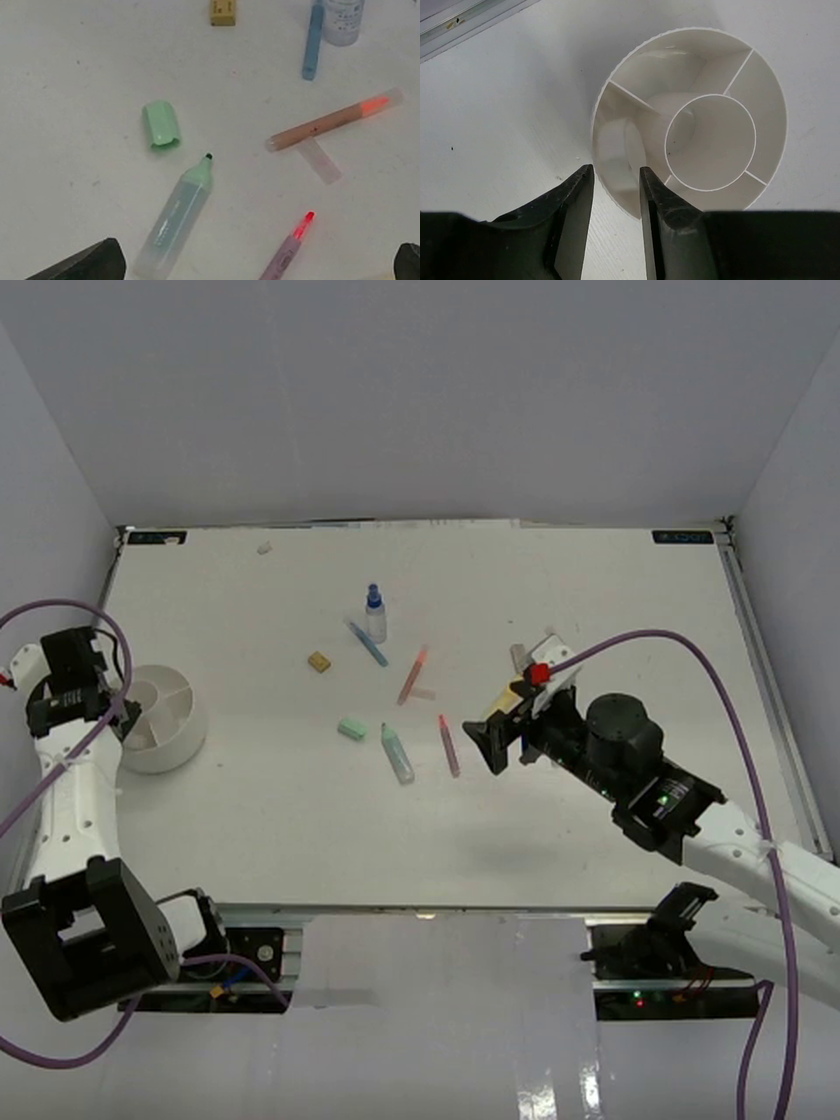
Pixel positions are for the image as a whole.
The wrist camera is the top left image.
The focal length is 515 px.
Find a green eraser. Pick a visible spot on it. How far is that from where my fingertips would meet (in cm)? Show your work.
Where the fingertips would meet: pixel (257, 256), depth ≈ 14.9 cm
Green eraser: pixel (161, 123), depth ≈ 39.3 cm
Forward = object depth - fingertip depth = 39.3 - 14.9 = 24.4 cm
Right of the fingertips ≈ -8.4 cm
Down from the fingertips ≈ -7.4 cm
Distance = sqrt(forward^2 + right^2 + down^2) = sqrt(24.4^2 + (-8.4)^2 + (-7.4)^2) = 26.8 cm
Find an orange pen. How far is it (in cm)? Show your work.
Position in the image: (331, 120)
Edge pixels: (267, 146), (400, 96)
Apparent size = sqrt((400 - 267)^2 + (146 - 96)^2) = 142 px
Physical size ≈ 11.9 cm
Depth = focal length * physical size / apparent size = 515 * 11.9 / 142 = 43.2 cm
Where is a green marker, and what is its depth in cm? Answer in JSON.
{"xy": [174, 224], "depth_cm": 35.8}
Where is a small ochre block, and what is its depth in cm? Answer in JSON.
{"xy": [223, 6], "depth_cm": 45.8}
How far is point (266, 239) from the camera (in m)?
0.365
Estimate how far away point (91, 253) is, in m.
0.132
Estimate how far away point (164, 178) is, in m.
0.389
